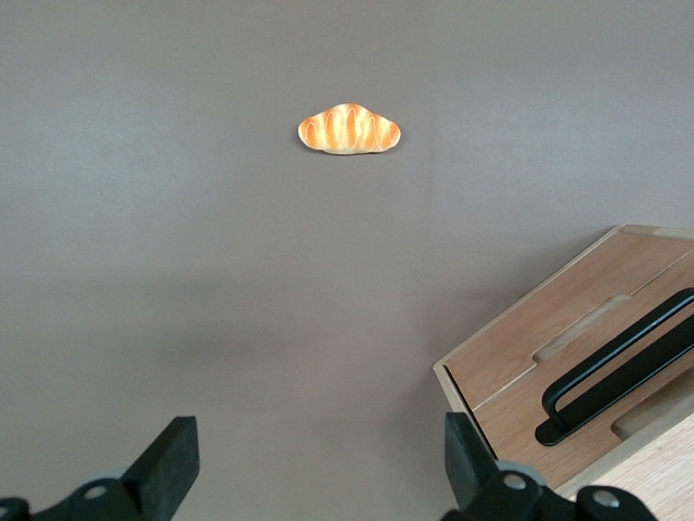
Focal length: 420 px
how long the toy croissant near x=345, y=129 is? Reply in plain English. Roughly 13.3 centimeters.
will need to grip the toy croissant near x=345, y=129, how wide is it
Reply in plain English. My estimate is 6.5 centimeters.
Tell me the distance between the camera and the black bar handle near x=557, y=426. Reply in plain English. 35.6 centimeters from the camera.
